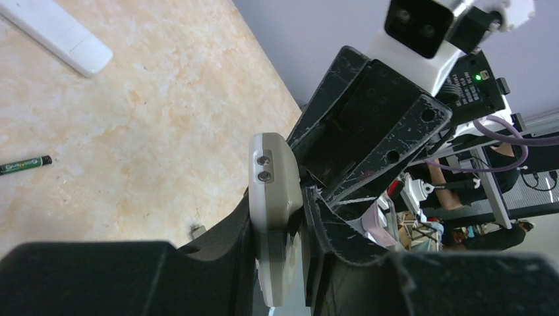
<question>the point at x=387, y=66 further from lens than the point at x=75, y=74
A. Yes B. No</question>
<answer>B.</answer>
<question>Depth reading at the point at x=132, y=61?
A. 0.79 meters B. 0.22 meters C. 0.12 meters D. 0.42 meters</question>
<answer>D.</answer>
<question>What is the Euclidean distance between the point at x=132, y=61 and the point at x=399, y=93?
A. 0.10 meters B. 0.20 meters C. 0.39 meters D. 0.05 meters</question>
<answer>C.</answer>
